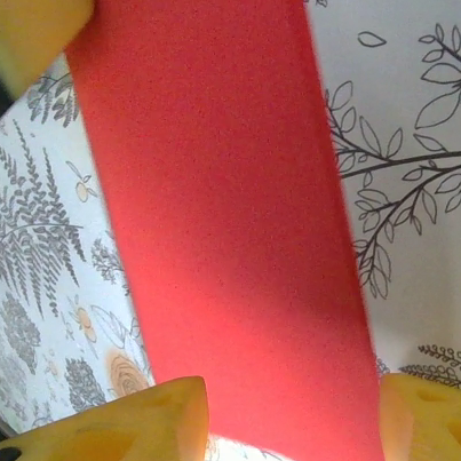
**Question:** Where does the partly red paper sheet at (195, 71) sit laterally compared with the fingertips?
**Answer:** 2.4 cm to the left

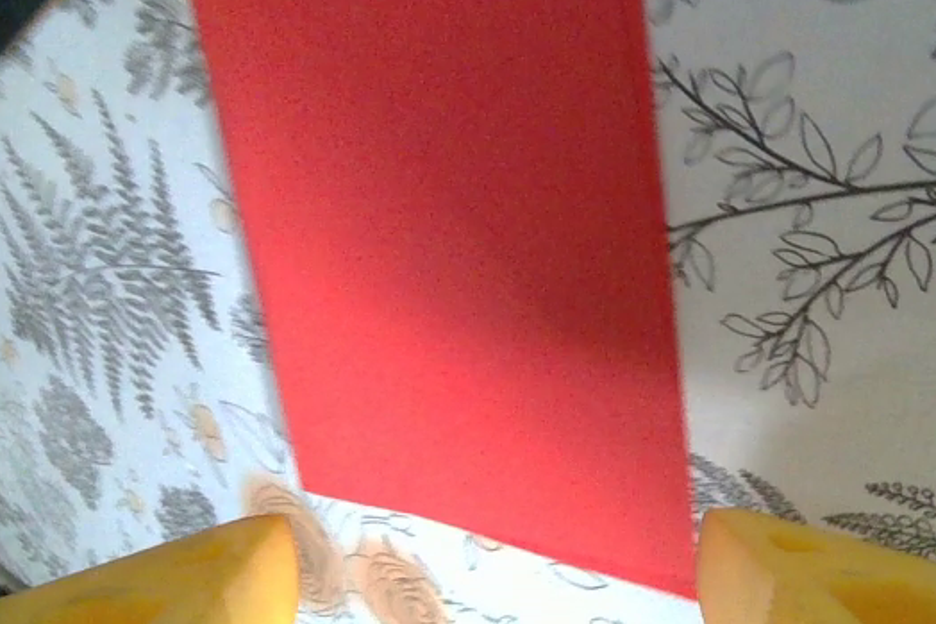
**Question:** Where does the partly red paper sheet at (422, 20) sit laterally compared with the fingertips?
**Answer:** 1.1 cm to the left

